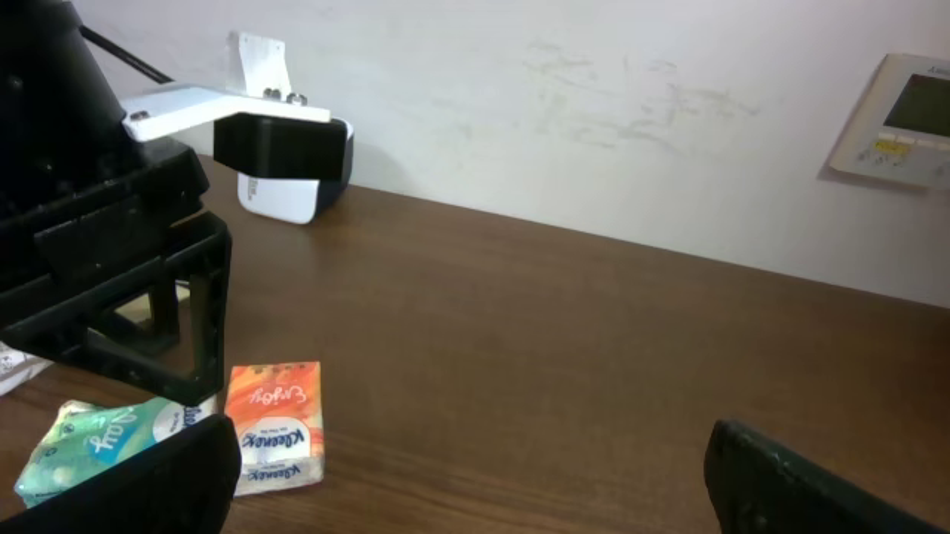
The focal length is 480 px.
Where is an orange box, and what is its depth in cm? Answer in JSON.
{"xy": [272, 407], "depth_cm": 26.4}
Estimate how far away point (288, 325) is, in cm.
37.2
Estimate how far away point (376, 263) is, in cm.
47.5
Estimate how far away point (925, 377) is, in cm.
45.5
